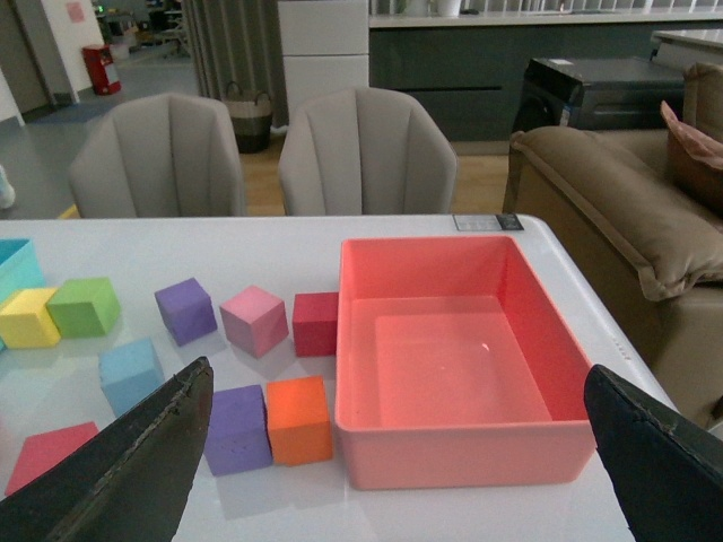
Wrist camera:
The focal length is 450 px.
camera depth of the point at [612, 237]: 42.5 in.
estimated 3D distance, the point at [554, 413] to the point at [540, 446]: 4.4 in.
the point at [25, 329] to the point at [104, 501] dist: 25.8 in.
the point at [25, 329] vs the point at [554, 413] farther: The point at [25, 329].
